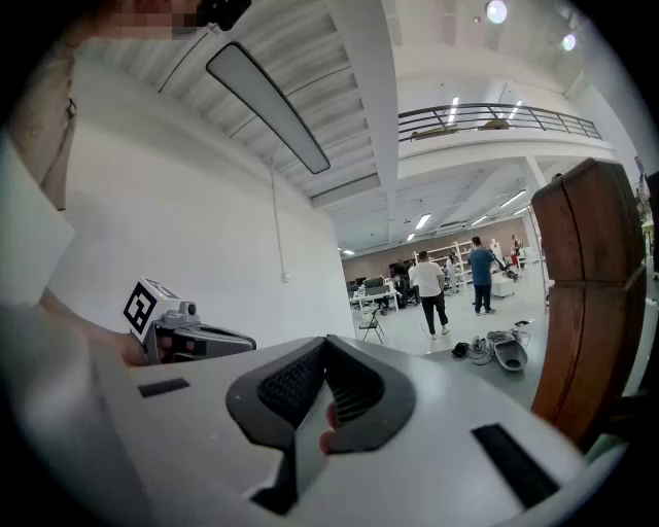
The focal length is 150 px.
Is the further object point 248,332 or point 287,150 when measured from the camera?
point 287,150

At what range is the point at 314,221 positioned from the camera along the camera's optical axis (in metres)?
2.478

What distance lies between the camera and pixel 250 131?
109.4cm

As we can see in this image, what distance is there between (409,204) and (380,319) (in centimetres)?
354.1

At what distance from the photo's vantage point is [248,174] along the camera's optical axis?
123.0 centimetres

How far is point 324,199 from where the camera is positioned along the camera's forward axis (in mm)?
2440

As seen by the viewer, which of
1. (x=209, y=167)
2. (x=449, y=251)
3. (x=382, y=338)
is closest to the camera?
(x=209, y=167)

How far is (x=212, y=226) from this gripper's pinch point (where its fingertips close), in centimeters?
107.2

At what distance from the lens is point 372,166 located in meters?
1.941

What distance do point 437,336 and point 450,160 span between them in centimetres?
312.8

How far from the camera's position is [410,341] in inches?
109.02

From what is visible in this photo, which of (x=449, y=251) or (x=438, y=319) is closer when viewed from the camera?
(x=438, y=319)

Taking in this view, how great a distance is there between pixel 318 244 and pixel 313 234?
191 mm

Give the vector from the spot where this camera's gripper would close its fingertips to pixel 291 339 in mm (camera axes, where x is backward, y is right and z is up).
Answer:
(-1204, -329, -664)

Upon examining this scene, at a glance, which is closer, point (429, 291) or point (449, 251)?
point (429, 291)

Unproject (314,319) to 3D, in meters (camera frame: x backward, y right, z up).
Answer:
(-1.769, -0.168, -0.700)

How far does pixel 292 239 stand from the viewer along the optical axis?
5.705 feet

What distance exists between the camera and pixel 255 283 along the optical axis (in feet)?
3.617

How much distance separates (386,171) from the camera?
67.72 inches

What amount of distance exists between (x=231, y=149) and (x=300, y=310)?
1.656m

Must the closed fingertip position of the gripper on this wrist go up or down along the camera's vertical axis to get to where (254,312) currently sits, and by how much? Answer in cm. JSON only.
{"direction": "down", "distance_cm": 31.8}

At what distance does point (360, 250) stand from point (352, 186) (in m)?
3.743

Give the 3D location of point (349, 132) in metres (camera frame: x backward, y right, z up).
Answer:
(-1.343, 0.216, 1.336)

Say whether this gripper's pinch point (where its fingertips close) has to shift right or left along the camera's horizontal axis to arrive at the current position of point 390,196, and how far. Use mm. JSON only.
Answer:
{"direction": "right", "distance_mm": 1135}

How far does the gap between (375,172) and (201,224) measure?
7.389 ft

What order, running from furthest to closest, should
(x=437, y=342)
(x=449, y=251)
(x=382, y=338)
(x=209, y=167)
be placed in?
(x=449, y=251)
(x=382, y=338)
(x=437, y=342)
(x=209, y=167)

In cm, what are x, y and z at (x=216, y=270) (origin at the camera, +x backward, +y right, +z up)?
(-82.5, -67.9, -5.9)
